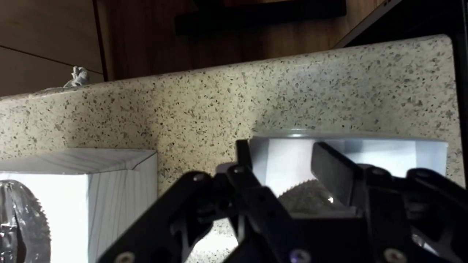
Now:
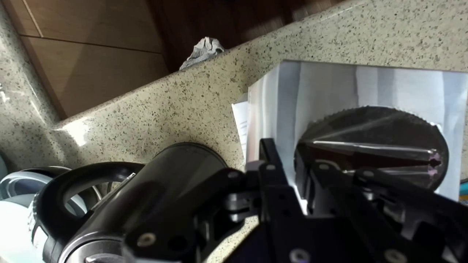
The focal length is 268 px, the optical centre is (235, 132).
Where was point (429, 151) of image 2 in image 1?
out of view
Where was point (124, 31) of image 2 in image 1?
[52, 39]
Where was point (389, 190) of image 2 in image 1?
on the gripper
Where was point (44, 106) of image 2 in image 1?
out of view
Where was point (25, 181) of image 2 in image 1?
out of view
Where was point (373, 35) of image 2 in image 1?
[238, 116]
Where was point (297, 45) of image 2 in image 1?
[146, 104]
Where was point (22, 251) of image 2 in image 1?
out of view
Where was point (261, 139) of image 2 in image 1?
moved
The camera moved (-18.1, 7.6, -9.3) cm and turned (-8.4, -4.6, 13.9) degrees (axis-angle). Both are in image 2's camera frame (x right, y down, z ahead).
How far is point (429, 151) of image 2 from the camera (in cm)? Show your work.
Same point in image 1: out of view, so can't triangulate
Depth by eye ≈ 17.3 cm
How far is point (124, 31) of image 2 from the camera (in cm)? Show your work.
Same point in image 1: (52, 39)
Lens distortion: small
Without the rotation = (52, 39) rotated by (8.4, 4.6, -13.9) degrees = (53, 45)
Parallax in x = 53 - 124 = -71 px
Pixels from centre = 53 - 235 = -182 px
Depth = (focal length * move right - pixels from centre * move ahead) / parallax = (268 * (-18.1) - (-182) * (-9.3)) / (-71) = (-4850.8 - 1692.6) / (-71) = -6543.4 / (-71) = 92.2 cm
